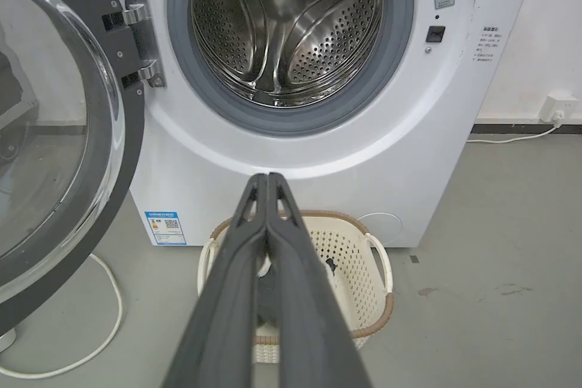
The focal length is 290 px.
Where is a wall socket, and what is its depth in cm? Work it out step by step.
Location: (558, 102)
Endpoints: (551, 122), (565, 94)
Span in the image = √((565 - 551)² + (122 - 94)²) = 31 px
True span ≈ 10.1 cm
Depth = focal length · true span / span in the image = 290 · 10.1 / 31 = 94.5 cm
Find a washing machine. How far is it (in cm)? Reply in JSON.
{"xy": [161, 75], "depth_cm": 44.0}
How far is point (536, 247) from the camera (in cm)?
69.8
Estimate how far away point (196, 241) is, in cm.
64.5
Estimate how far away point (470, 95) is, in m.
0.437
